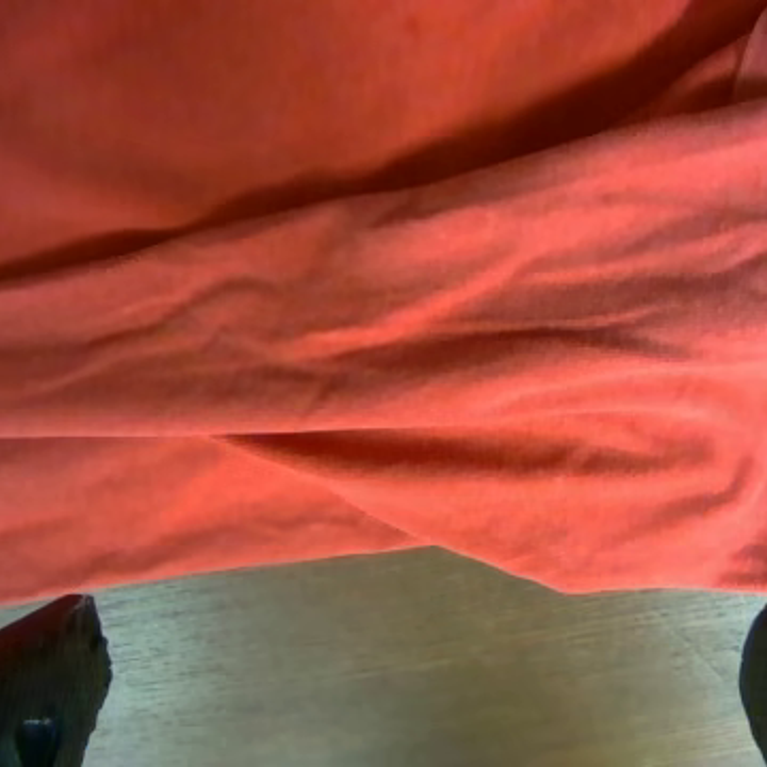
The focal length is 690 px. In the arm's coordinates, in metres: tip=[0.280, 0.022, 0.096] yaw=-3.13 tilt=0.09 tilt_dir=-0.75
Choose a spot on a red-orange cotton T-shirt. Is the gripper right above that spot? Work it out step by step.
Red-orange cotton T-shirt: pixel (275, 280)
Where the gripper would land: (450, 372)
Error right in the picture ≈ -0.048 m
Error up in the picture ≈ 0.025 m
Picture right, in the arm's axes = (cos(yaw), sin(yaw)) = (cos(-3.13), sin(-3.13)) = (-1.000, -0.012)
Picture up, in the arm's axes = (-sin(yaw), cos(yaw)) = (0.012, -1.000)
Move = error right * picture right + error up * picture up = -0.048 * (-1.000, -0.012) + 0.025 * (0.012, -1.000) = (0.048, -0.024) m
Goal = tip + move = (0.280, 0.022) + (0.048, -0.024) = (0.328, -0.002) m
Distance to move = sqrt(0.048^2 + (-0.024)^2) = 0.054 m
Lined up (within 0.02 m)? 0.054 >= 0.02, so no
